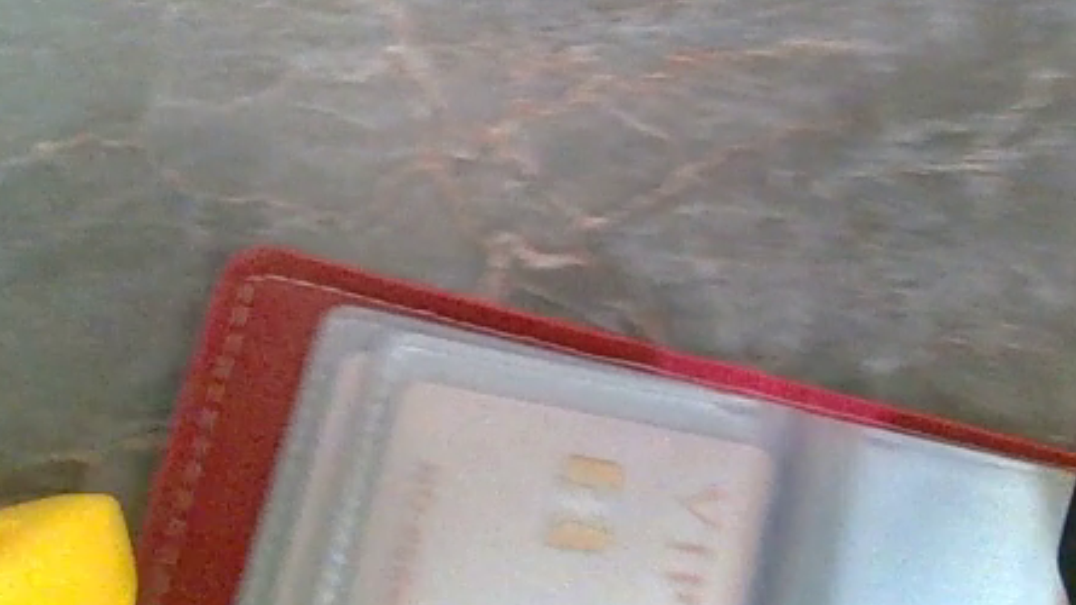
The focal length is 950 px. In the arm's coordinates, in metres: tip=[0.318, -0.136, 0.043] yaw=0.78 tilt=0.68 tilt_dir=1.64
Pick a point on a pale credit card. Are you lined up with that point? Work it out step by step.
Pale credit card: pixel (569, 550)
Where the gripper would land if lowered straight down: (503, 461)
Offset right in the picture ≈ 0.008 m
Offset up in the picture ≈ -0.012 m
Picture right, in the arm's axes = (cos(yaw), sin(yaw)) = (cos(0.78), sin(0.78)) = (0.711, 0.703)
Picture up, in the arm's axes = (-sin(yaw), cos(yaw)) = (-0.703, 0.711)
Move = offset right * picture right + offset up * picture up = 0.008 * (0.711, 0.703) + (-0.012) * (-0.703, 0.711) = (0.014, -0.003) m
New position = tip + move = (0.318, -0.136) + (0.014, -0.003) = (0.332, -0.139) m
Length of the move = sqrt(0.014^2 + (-0.003)^2) = 0.014 m
Lined up (within 0.02 m)? 0.014 < 0.02, so yes
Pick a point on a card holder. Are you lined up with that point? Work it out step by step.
Card holder: pixel (255, 356)
Where the gripper would land if lowered straight down: (503, 461)
Offset right in the picture ≈ -0.028 m
Offset up in the picture ≈ 0.013 m
Picture right, in the arm's axes = (cos(yaw), sin(yaw)) = (cos(0.78), sin(0.78)) = (0.711, 0.703)
Picture up, in the arm's axes = (-sin(yaw), cos(yaw)) = (-0.703, 0.711)
Move = offset right * picture right + offset up * picture up = -0.028 * (0.711, 0.703) + 0.013 * (-0.703, 0.711) = (-0.029, -0.010) m
New position = tip + move = (0.318, -0.136) + (-0.029, -0.010) = (0.289, -0.146) m
Length of the move = sqrt((-0.029)^2 + (-0.010)^2) = 0.031 m
Lined up (within 0.02 m)? 0.031 >= 0.02, so no
